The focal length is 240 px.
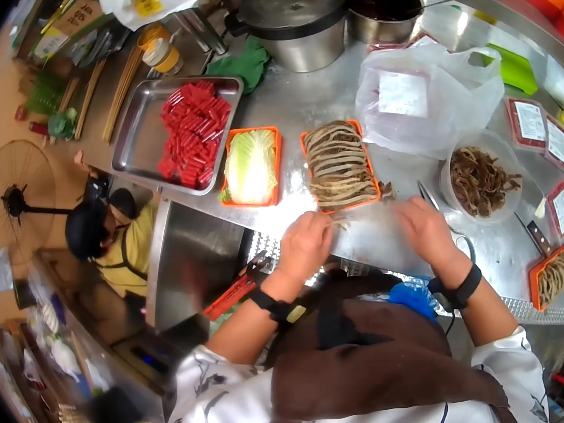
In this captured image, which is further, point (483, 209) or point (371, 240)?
point (371, 240)

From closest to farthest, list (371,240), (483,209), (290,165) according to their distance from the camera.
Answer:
1. (483,209)
2. (371,240)
3. (290,165)

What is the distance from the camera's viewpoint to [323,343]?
252 mm

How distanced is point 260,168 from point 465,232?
0.438 metres

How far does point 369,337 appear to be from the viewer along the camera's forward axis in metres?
0.278

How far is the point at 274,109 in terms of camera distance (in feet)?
1.710

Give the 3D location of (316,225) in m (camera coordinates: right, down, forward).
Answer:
(0.053, 0.021, 0.370)

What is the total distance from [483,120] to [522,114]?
27.3cm

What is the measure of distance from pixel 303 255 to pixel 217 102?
414 millimetres

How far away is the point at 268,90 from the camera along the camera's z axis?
52.7 cm

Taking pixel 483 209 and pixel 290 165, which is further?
pixel 290 165

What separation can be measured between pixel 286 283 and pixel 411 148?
1.087 feet

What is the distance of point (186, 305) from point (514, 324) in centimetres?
103.2

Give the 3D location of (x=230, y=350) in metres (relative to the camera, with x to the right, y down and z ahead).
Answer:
(-0.084, 0.206, 0.317)

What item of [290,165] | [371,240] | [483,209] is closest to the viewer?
[483,209]

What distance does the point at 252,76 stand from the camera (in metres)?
0.506

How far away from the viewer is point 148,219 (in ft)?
2.872

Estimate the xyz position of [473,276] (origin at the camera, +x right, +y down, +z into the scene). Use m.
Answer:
(0.283, 0.101, 0.269)

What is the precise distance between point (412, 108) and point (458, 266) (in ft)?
1.004

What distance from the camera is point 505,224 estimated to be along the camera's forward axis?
36.2 cm

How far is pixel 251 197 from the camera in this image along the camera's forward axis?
480mm

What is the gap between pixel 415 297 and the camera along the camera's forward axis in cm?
37.9

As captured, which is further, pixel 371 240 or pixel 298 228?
pixel 371 240
